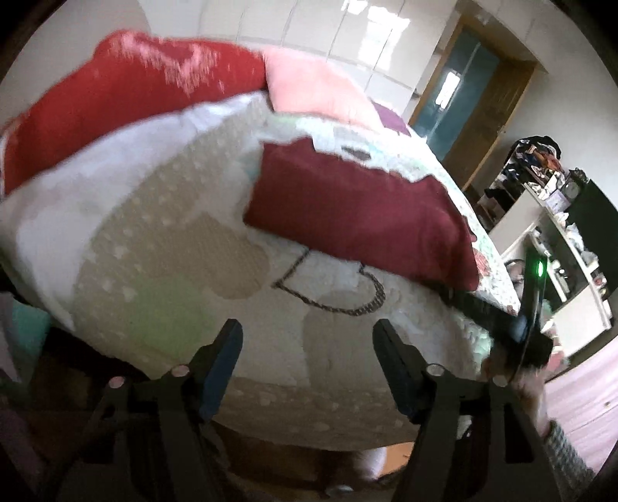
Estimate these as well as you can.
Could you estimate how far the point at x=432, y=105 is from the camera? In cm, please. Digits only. 232.0
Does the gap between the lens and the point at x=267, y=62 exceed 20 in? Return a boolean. true
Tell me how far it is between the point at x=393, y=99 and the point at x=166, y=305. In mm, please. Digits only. 2417
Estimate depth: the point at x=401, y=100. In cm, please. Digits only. 175.9
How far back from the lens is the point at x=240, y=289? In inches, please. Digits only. 8.6
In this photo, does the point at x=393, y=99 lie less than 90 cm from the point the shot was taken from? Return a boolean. false
